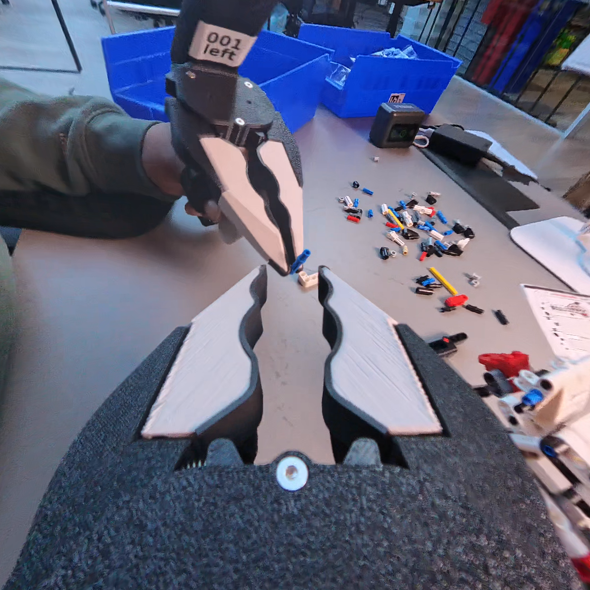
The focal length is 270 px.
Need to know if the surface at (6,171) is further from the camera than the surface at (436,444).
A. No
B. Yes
B. Yes
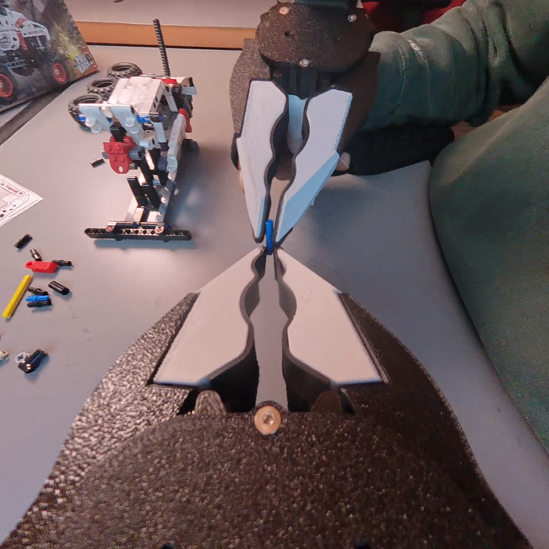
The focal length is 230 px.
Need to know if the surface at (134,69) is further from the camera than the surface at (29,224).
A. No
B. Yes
B. Yes
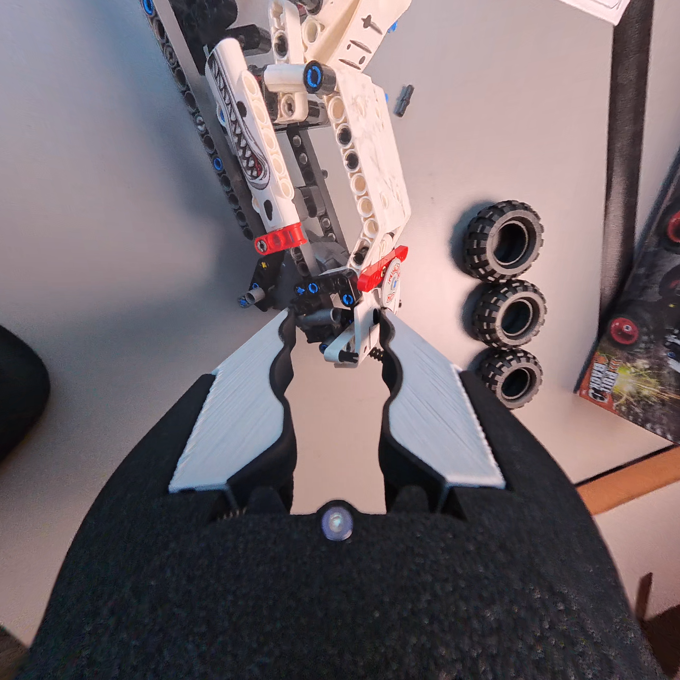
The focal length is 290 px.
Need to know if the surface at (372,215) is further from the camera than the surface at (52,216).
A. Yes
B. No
B. No
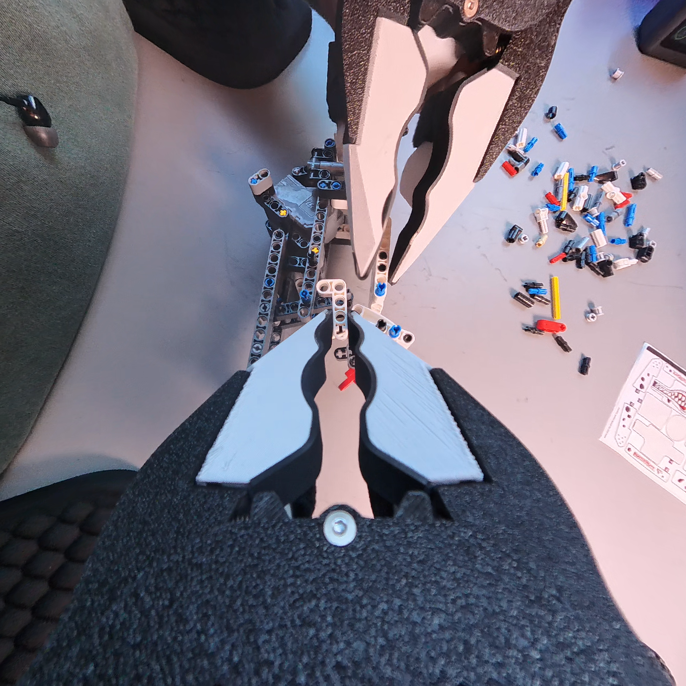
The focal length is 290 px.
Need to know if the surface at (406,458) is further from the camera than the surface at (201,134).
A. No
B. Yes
A. No
